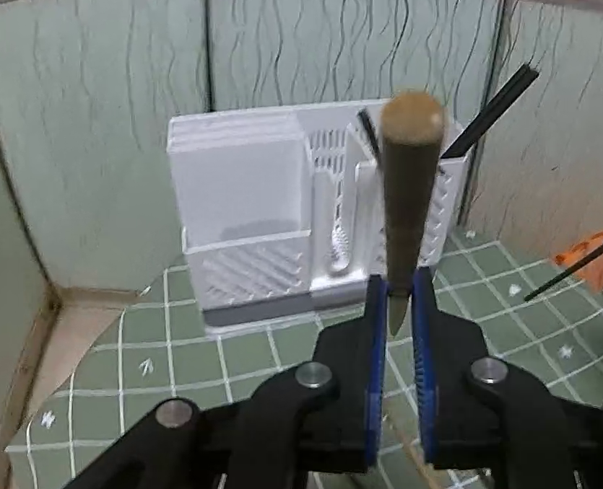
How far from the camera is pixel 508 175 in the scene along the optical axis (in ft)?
2.443

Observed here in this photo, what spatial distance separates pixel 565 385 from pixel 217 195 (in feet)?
1.155

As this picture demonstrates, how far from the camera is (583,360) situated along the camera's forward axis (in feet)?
1.201

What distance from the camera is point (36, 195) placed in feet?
2.536

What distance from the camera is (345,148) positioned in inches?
16.06

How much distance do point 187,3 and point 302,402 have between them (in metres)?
0.636

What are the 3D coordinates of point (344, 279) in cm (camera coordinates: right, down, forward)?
(3.9, 3.3, 41.3)

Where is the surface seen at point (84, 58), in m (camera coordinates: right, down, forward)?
(-0.363, -0.276, 0.609)

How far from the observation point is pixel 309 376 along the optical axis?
83mm

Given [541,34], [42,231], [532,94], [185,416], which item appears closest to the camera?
[185,416]

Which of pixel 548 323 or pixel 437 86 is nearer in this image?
pixel 548 323

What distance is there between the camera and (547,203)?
31.09 inches

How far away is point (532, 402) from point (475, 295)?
16.18 inches

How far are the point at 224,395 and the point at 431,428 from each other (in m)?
0.322

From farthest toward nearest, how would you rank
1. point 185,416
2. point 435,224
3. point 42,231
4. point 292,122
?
1. point 42,231
2. point 435,224
3. point 292,122
4. point 185,416

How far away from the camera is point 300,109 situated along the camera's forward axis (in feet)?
1.220

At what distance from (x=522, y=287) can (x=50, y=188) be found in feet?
2.673

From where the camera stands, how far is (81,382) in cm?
35.6

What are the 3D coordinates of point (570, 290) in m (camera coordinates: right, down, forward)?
(0.302, 0.062, 0.440)

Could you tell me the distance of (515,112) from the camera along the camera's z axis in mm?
661

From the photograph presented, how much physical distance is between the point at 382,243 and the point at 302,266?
7.3 cm

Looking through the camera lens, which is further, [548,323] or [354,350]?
[548,323]

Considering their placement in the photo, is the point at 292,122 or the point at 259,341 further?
the point at 259,341
